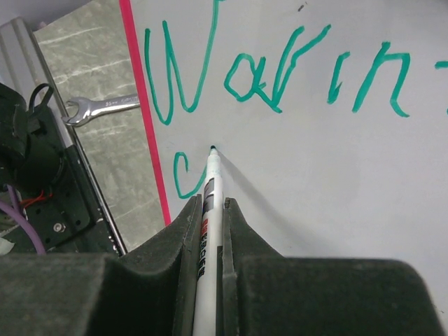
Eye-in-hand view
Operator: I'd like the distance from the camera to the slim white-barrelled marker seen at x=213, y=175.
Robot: Estimated at 15.9 cm.
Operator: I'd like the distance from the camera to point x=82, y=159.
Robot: Estimated at 39.2 cm.
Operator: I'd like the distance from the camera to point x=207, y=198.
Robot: Estimated at 14.0 cm.
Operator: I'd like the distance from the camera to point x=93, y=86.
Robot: Estimated at 43.4 cm.
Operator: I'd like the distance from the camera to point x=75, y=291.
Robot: Estimated at 3.3 cm.
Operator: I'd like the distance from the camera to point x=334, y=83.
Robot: Estimated at 15.5 cm.
